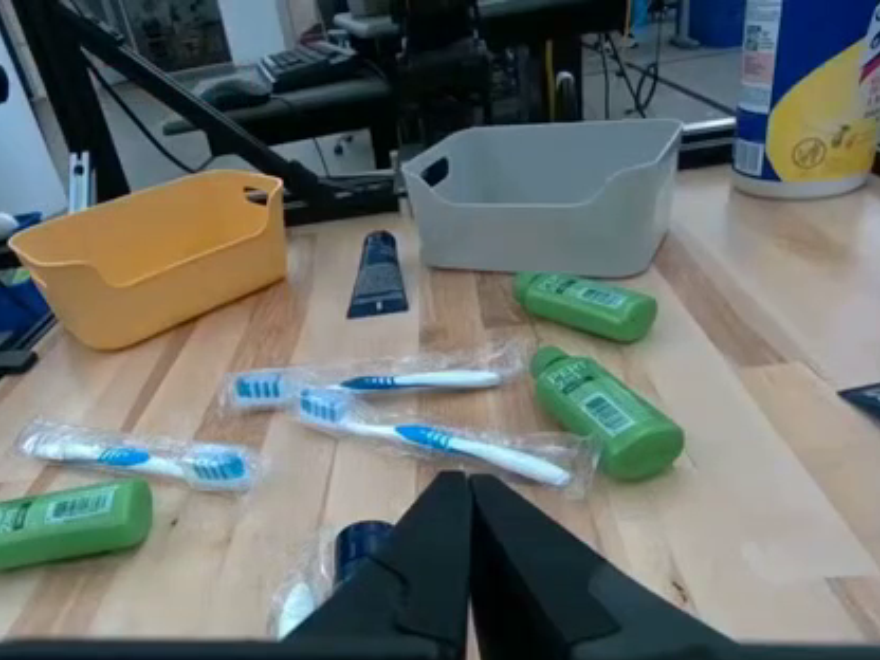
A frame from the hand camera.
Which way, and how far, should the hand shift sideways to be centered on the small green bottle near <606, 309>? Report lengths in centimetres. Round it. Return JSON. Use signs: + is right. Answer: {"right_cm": 11}
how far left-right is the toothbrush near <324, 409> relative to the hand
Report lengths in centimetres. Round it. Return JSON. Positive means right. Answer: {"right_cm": -6}
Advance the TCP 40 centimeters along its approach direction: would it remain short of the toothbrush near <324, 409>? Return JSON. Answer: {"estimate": false}
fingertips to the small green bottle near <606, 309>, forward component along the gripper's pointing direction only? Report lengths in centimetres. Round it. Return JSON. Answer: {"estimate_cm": 31}
